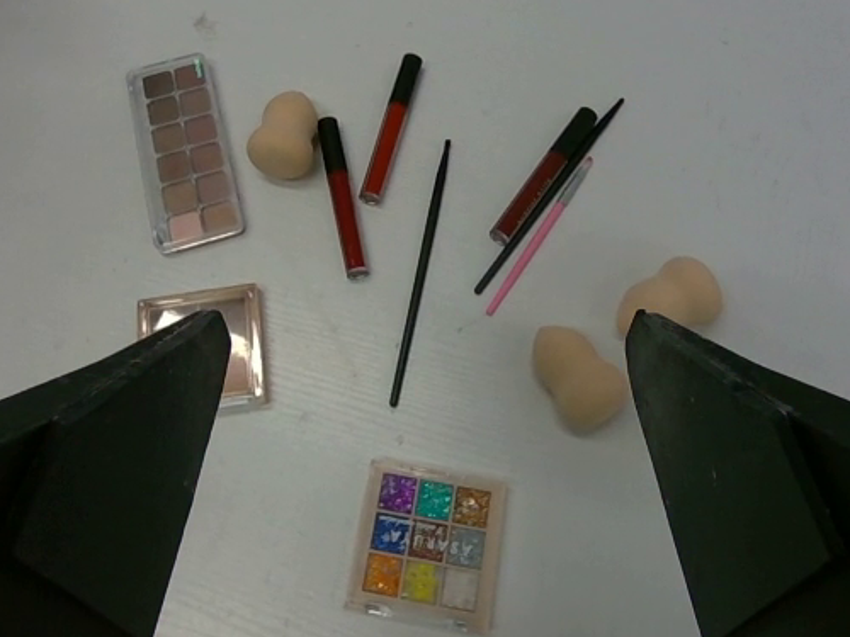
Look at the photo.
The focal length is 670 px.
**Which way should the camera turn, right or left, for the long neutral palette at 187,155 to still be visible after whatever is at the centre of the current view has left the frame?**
Left.

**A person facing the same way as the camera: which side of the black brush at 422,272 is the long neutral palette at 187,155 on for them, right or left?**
Left.

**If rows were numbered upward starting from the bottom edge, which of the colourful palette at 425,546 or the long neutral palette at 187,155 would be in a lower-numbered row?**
The colourful palette.

